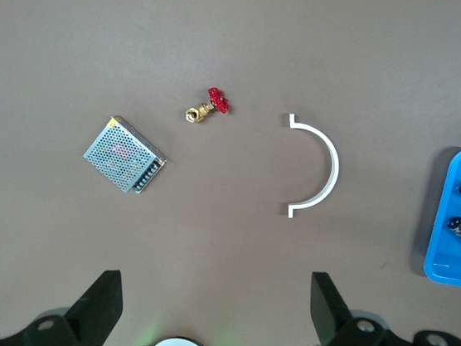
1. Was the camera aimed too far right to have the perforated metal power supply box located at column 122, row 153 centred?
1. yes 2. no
1. yes
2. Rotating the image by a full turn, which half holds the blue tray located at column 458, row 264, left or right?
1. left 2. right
2. right
